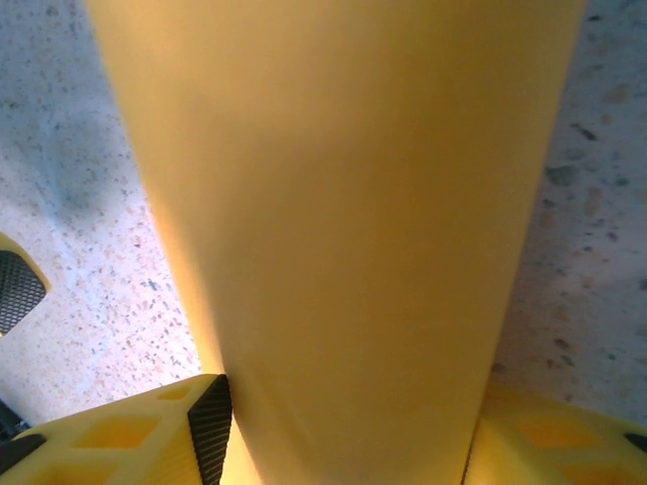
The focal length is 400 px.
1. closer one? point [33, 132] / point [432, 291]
Point [432, 291]
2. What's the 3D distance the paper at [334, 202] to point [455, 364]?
1.5 inches
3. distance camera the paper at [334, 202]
2.9 inches
